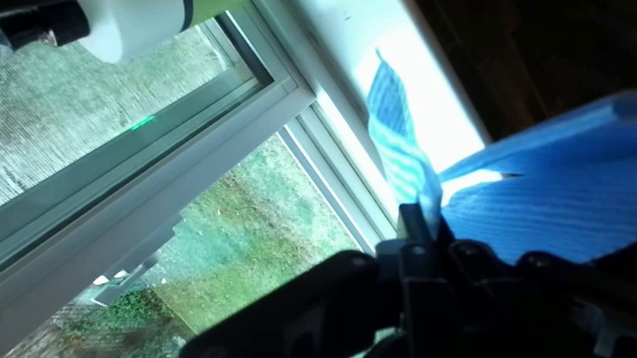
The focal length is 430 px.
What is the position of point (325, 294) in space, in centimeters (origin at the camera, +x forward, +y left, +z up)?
(10.4, -0.2, -2.8)

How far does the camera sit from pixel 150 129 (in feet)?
1.095

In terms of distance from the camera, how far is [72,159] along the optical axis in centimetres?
31.1

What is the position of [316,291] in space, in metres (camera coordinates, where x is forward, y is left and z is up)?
(0.105, 0.000, -0.028)

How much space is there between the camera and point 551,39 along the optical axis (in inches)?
19.61

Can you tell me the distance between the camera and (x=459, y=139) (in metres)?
0.344

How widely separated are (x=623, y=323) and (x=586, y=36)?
49.7 cm

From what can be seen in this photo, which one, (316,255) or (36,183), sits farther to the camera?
(316,255)

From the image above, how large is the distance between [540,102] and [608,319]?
0.420 m

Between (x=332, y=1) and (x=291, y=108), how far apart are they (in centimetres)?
9.2

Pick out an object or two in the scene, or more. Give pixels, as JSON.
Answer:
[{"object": "cloth", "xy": [568, 190]}]

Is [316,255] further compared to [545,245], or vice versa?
[316,255]

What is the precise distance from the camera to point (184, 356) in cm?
8.4

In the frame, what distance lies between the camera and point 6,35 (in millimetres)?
193

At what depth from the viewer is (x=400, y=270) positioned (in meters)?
0.114

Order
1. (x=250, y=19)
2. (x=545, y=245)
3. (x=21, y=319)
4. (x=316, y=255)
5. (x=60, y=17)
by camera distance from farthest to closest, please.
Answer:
(x=316, y=255)
(x=250, y=19)
(x=21, y=319)
(x=60, y=17)
(x=545, y=245)

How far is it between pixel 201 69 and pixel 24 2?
21.5 cm

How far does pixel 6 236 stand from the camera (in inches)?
9.96
